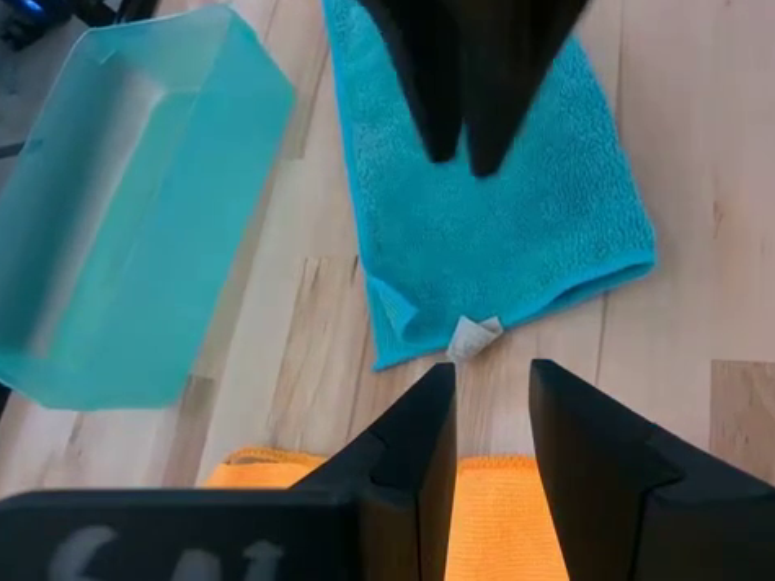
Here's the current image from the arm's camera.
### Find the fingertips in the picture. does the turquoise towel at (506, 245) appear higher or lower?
higher

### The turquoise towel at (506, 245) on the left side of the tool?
no

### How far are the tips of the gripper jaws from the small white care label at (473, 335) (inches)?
~5.6 inches

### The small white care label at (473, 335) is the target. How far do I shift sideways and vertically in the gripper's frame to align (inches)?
right by 0.2 inches, down by 1.9 inches

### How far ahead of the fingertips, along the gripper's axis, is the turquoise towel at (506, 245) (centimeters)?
~16.2 centimeters

